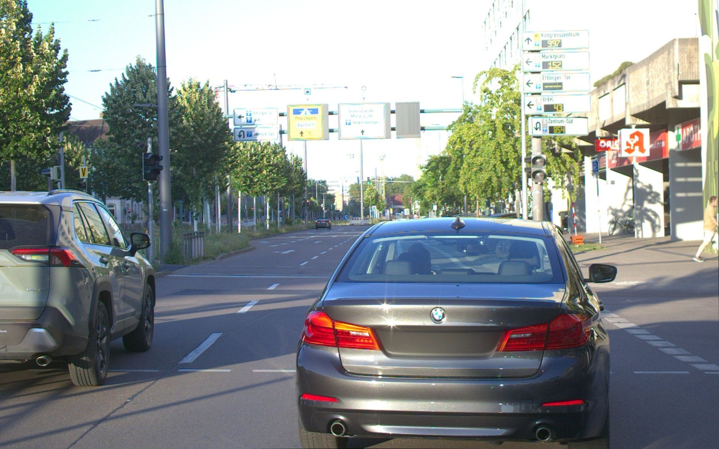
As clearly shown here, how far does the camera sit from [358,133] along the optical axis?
224ft

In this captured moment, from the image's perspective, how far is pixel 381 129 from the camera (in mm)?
68094

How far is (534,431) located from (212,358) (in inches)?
272

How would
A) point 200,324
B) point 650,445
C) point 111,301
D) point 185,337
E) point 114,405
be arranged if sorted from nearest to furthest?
point 650,445 < point 114,405 < point 111,301 < point 185,337 < point 200,324

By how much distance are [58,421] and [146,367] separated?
316 centimetres

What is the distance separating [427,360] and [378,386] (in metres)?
0.29

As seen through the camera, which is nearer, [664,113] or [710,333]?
[710,333]

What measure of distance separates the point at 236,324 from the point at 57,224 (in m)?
6.75

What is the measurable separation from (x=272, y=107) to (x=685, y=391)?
191 feet

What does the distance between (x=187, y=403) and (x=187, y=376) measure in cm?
165

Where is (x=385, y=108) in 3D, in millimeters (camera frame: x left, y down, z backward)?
(-1495, -5892, -68097)

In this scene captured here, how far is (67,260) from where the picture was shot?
9940 millimetres

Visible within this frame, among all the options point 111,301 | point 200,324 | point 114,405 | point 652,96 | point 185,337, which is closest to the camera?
point 114,405

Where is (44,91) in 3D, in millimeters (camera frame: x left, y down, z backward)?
(6557, -2683, -26927)

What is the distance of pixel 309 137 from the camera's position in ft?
224

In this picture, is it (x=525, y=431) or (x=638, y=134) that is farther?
(x=638, y=134)

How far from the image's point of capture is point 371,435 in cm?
670

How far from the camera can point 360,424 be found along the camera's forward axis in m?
6.77

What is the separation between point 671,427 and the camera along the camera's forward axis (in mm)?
9157

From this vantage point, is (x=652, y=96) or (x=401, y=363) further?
(x=652, y=96)

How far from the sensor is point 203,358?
13.0 meters

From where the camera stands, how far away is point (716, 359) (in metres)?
13.3

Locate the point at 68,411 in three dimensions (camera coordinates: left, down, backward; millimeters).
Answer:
(2162, 1428, -9600)
